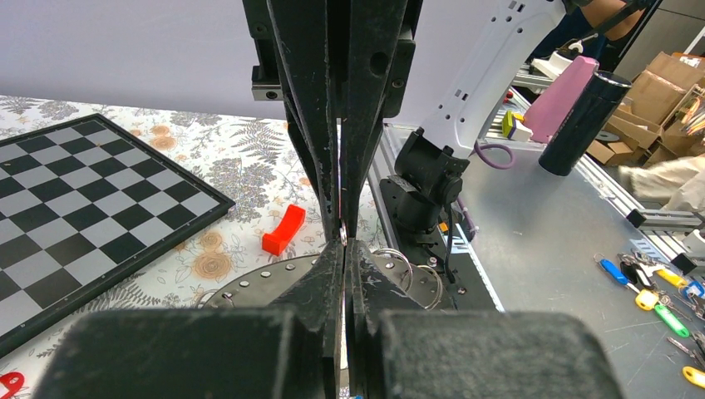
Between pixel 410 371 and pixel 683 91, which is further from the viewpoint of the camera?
pixel 683 91

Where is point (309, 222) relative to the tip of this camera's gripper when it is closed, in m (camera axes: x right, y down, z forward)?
(-0.063, 0.009, 0.375)

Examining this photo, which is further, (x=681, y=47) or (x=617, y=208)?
(x=681, y=47)

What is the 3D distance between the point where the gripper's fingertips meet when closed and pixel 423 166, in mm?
328

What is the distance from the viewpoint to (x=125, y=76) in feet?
2.125

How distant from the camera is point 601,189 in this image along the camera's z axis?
76.3 cm

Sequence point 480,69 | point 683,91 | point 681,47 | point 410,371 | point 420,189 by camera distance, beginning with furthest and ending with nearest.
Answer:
point 681,47
point 683,91
point 420,189
point 480,69
point 410,371

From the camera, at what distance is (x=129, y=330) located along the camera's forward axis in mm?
32

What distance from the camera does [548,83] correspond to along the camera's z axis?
3.926 ft

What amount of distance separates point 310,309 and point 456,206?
22.51 inches

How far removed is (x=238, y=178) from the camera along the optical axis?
567 millimetres

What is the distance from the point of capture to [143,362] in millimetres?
30

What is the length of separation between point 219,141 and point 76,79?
0.284 meters

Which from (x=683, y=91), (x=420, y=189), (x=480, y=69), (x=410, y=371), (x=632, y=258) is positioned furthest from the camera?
(x=683, y=91)

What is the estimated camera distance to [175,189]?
0.490 m

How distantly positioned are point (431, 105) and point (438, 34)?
0.149 m

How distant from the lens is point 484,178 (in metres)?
0.704

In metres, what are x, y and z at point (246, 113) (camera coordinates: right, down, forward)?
(-0.221, -0.184, 0.731)

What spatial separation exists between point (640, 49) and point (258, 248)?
4.423 meters

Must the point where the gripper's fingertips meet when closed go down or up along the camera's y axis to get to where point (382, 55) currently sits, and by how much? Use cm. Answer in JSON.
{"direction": "up", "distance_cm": 7.3}

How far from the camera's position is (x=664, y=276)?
57.9cm

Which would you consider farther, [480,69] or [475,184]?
[475,184]

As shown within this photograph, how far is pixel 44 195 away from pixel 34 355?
207 millimetres

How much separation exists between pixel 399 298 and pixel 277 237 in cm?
40.4

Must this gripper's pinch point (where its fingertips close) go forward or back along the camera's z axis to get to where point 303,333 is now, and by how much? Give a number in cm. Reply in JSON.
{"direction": "back", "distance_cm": 10.9}

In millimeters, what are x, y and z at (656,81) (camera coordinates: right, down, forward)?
(2500, -1004, 2925)

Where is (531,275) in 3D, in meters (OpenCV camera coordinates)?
(0.263, 0.107, 0.527)
